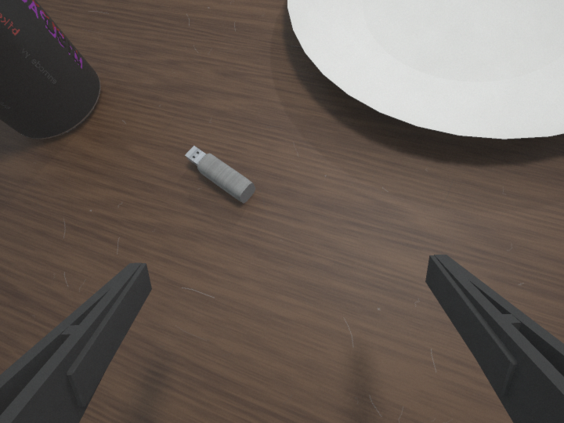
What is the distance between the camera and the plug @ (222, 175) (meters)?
0.193 meters.
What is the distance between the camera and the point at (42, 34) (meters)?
0.191 meters.
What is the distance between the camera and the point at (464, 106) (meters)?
0.189 meters.
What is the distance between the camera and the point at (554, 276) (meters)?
0.163 meters.
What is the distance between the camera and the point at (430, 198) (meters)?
0.185 meters.
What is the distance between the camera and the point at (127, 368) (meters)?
0.172 meters.
